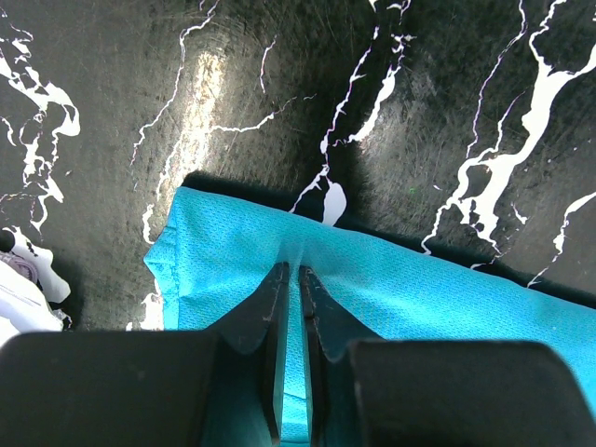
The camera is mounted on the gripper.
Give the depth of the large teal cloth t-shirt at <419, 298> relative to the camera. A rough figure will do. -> 6 in
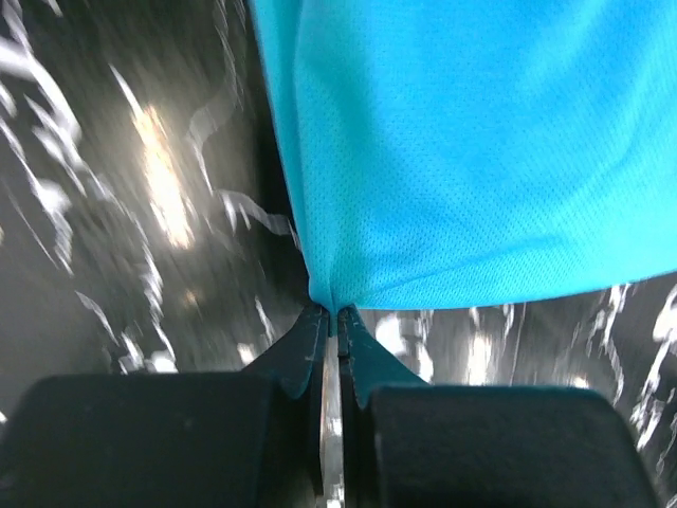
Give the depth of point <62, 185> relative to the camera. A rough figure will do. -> 5 in
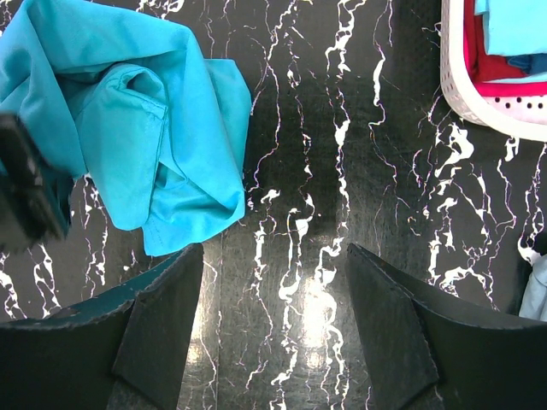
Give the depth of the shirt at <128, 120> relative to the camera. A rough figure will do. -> 12 in
